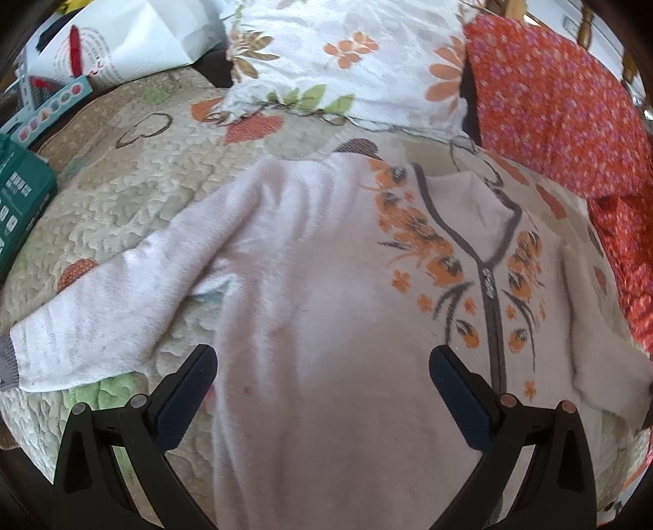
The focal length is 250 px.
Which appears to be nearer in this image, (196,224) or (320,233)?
(196,224)

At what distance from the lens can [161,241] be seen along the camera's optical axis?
164 mm

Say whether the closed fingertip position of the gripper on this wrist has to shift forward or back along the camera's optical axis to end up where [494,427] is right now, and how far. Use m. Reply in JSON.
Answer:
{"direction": "back", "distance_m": 0.079}

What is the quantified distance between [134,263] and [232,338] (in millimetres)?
109

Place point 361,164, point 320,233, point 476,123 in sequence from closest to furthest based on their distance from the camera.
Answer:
point 320,233, point 361,164, point 476,123

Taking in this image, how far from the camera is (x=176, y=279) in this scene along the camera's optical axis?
15.3cm

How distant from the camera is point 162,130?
0.291m

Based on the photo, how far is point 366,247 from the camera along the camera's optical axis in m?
0.210

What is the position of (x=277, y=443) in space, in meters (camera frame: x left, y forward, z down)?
(0.028, 0.124, 0.104)

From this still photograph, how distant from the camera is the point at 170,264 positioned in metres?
0.157

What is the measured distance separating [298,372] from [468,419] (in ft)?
0.355

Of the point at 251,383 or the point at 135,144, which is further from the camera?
the point at 135,144

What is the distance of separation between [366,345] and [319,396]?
0.152 ft

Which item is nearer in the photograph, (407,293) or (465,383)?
(465,383)

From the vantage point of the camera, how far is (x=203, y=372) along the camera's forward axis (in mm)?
88

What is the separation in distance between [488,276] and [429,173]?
16.3 cm

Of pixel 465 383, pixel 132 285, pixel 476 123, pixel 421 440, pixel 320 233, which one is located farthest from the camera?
pixel 476 123

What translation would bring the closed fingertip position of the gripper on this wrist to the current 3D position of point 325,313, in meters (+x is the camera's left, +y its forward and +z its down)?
(-0.001, 0.043, -0.006)

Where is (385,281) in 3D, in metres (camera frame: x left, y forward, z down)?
(-0.049, 0.194, 0.007)

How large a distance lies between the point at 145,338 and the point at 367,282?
0.169 metres

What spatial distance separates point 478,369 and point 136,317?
25.5 centimetres

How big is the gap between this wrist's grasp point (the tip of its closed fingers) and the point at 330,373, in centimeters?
3.6

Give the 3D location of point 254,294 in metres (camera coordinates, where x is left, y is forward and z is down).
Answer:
(0.049, 0.172, 0.016)

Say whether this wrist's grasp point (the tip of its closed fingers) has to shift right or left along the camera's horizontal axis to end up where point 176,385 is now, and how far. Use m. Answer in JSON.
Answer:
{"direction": "left", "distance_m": 0.051}

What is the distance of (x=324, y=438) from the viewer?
0.129 m

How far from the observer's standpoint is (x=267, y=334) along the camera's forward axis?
6.21 inches

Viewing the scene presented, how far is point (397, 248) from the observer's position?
21.4 centimetres
